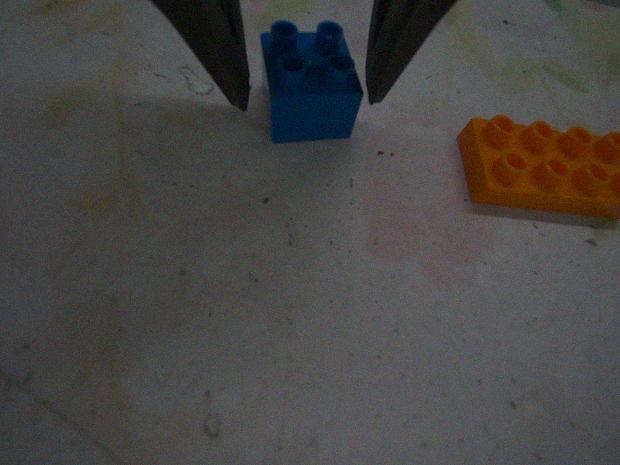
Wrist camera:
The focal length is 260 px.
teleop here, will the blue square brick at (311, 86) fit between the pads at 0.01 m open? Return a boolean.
False
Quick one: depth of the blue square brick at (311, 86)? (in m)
0.084 m.
